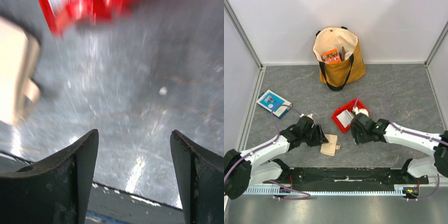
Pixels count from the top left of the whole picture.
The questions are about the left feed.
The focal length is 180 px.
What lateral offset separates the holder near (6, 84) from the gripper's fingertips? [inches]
left: 5.0 inches
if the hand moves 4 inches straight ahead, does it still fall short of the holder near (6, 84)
no
